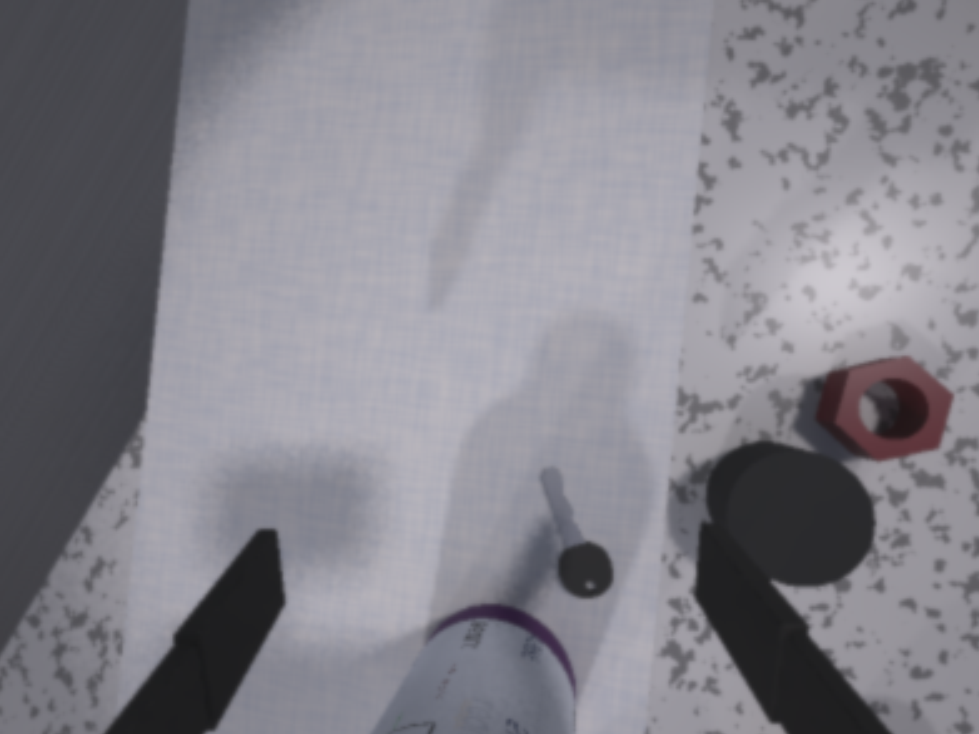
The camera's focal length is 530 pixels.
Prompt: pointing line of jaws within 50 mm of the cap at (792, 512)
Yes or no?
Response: No.

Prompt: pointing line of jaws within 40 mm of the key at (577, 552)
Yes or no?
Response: No.

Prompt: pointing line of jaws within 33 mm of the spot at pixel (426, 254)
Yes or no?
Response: No.

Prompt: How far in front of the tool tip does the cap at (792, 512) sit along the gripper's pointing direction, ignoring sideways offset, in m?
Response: About 0.043 m.

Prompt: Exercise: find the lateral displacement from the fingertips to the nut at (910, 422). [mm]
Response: Right by 147 mm.

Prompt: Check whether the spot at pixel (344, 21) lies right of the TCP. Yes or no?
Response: No.

